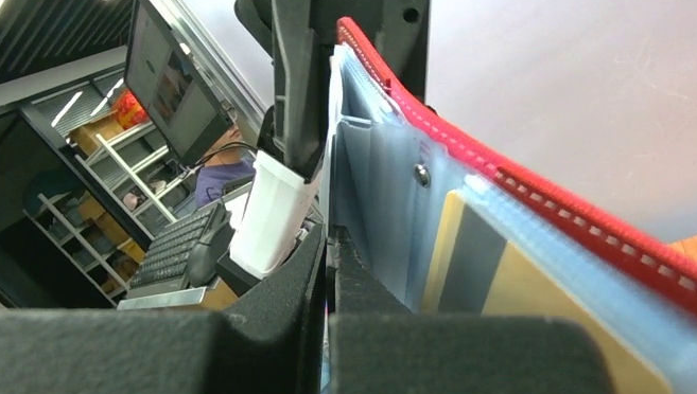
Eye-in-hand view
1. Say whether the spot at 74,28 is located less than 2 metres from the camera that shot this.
No
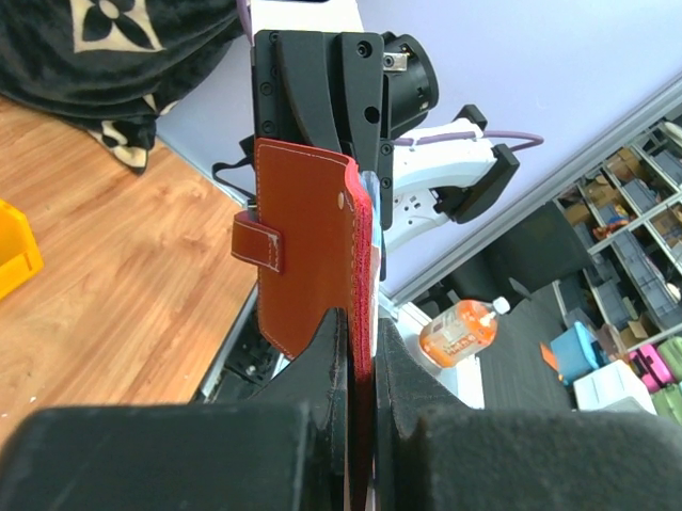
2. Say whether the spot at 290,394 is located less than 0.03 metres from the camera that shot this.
No
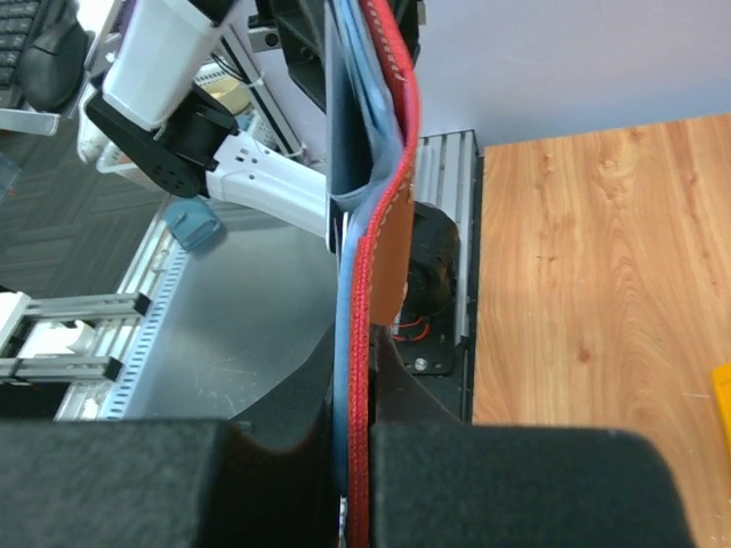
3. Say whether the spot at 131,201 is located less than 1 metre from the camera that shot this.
No
